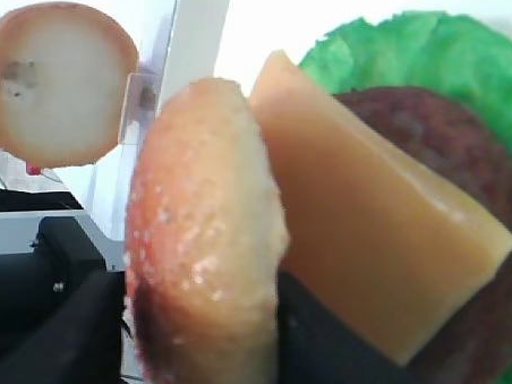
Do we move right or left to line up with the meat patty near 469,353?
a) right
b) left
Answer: a
